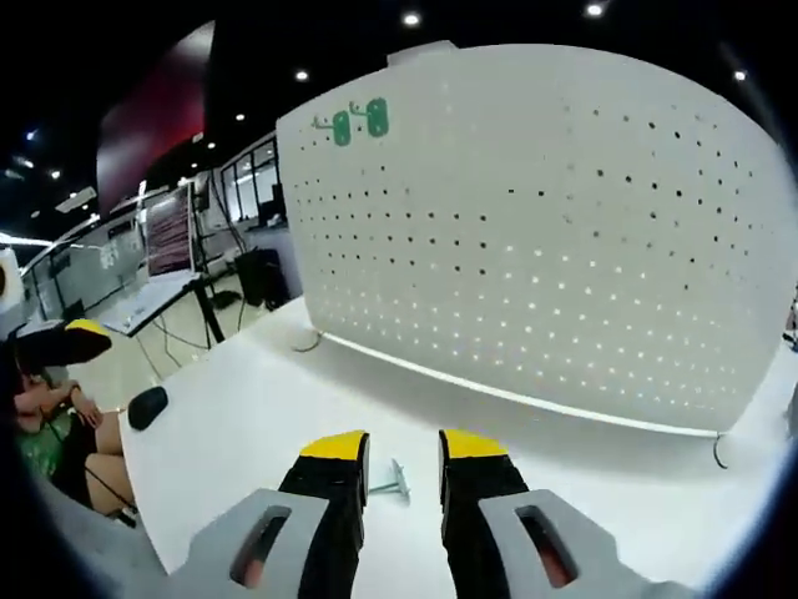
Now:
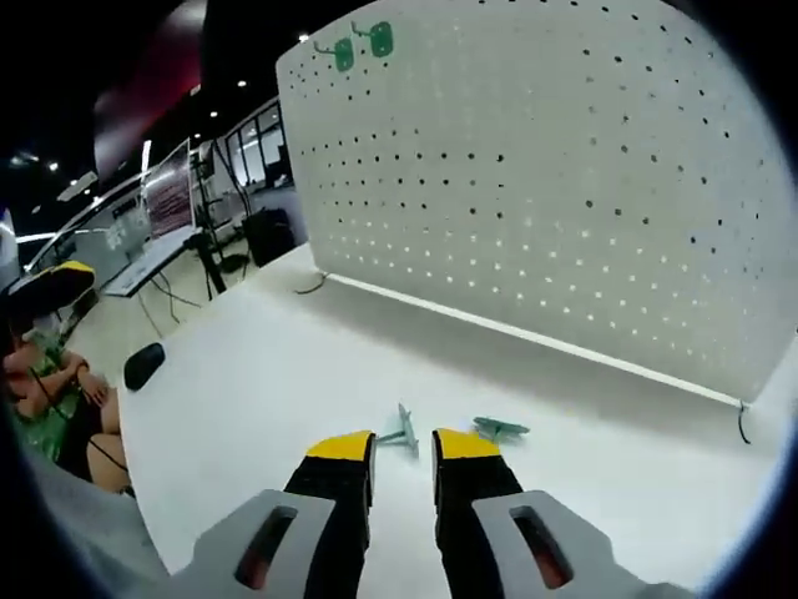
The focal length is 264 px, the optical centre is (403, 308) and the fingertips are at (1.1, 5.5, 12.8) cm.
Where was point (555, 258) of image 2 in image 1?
[535, 309]
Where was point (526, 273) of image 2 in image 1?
[507, 324]
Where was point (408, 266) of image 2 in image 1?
[396, 317]
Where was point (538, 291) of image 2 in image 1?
[517, 339]
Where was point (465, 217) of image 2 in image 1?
[450, 274]
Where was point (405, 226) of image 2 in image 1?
[395, 286]
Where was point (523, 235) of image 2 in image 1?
[504, 289]
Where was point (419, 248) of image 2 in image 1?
[407, 301]
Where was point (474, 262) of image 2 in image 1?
[458, 314]
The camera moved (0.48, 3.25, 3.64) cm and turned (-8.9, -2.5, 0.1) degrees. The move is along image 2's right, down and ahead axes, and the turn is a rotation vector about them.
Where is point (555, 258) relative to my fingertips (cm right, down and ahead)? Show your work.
In image 1: (535, 309)
Lens distortion: too large to triangulate
Depth by eye ≈ 19.9 cm
Right of the camera ≈ 13.2 cm
Down from the camera ≈ -4.3 cm
From the fingertips = (right, down, depth) - fingertips = (13.2, -4.3, 19.9) - (1.1, 5.5, 12.8) = (12.1, -9.8, 7.1) cm
If I closed now, would that point be between the fingertips? no
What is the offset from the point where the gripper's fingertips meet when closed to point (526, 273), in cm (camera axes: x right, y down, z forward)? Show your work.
In image 1: (507, 324)
Lens distortion: too large to triangulate
Depth by eye ≈ 22.5 cm
Right of the camera ≈ 11.4 cm
Down from the camera ≈ -3.2 cm
From the fingertips = (right, down, depth) - fingertips = (11.4, -3.2, 22.5) - (1.1, 5.5, 12.8) = (10.3, -8.7, 9.7) cm
If I closed now, would that point be between the fingertips? no
